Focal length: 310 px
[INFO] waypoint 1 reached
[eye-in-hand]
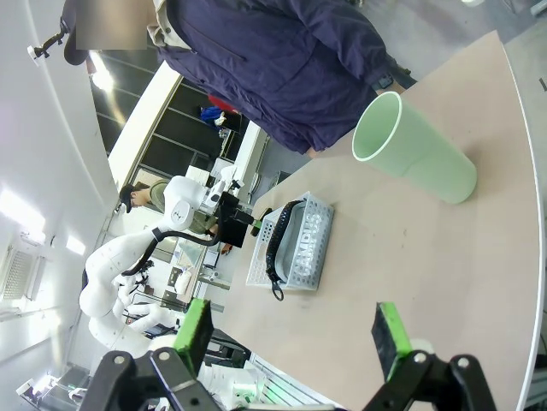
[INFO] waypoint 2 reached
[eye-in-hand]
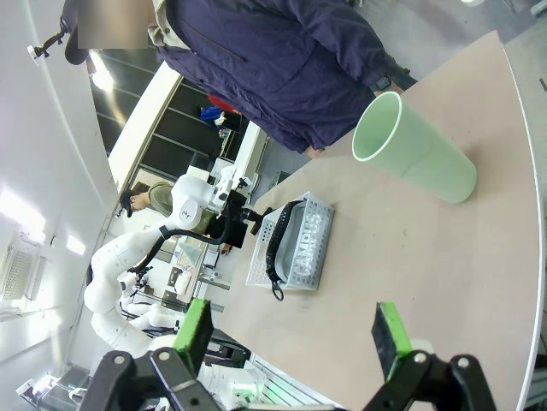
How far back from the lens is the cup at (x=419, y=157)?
The depth of the cup at (x=419, y=157) is 307 mm.
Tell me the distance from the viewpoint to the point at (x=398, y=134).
The picture puts the point at (x=398, y=134) at a depth of 287 mm.
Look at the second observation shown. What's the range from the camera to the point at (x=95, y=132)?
The range from the camera to the point at (x=95, y=132) is 3346 mm.
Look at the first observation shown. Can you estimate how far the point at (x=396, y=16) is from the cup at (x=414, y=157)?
Measured point to point, the cup at (x=414, y=157) and the point at (x=396, y=16) are 3108 mm apart.
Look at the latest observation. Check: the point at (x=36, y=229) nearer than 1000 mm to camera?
No.
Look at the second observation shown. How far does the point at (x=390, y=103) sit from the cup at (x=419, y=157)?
Measured in 3D, the distance from the cup at (x=419, y=157) to the point at (x=390, y=103) is 74 mm.
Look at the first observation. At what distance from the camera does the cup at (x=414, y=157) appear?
From the lens, the cup at (x=414, y=157) is about 307 mm away.
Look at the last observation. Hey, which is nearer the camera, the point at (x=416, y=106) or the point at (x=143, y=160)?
Between the point at (x=416, y=106) and the point at (x=143, y=160), the one closer to the camera is the point at (x=416, y=106).
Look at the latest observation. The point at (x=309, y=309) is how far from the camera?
The range from the camera to the point at (x=309, y=309) is 633 mm.
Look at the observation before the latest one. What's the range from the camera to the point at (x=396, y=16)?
Seen from the camera, the point at (x=396, y=16) lies at a depth of 2511 mm.
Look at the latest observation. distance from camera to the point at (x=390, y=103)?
The point at (x=390, y=103) sits 327 mm from the camera.
